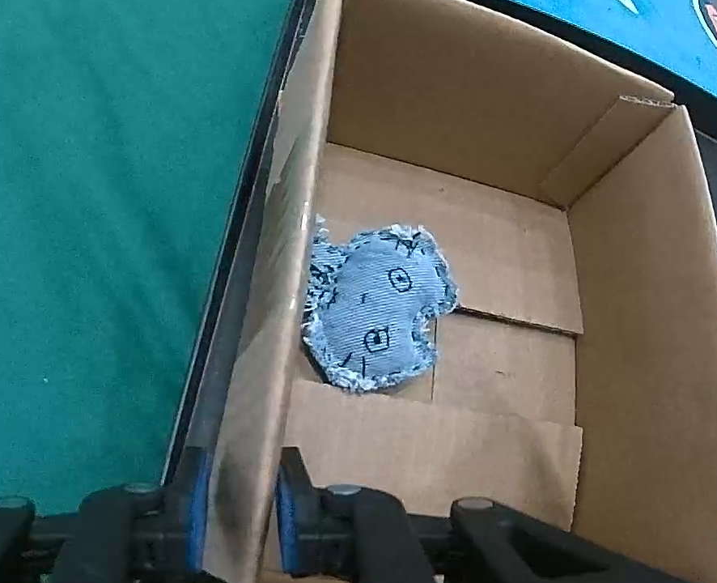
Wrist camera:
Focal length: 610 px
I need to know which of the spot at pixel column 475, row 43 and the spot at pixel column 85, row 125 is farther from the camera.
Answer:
spot at pixel column 85, row 125
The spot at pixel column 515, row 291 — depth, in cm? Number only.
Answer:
24.6
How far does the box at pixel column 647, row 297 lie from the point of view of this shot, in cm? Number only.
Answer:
20.8
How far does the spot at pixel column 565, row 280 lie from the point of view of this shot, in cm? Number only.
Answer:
25.6
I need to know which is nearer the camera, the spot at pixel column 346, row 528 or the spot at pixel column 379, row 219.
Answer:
spot at pixel column 346, row 528
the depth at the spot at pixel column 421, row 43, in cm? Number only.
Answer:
19.9
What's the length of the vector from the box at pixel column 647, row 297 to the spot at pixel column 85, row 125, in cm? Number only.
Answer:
24.4
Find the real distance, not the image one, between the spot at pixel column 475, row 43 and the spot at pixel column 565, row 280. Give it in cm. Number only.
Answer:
11.1
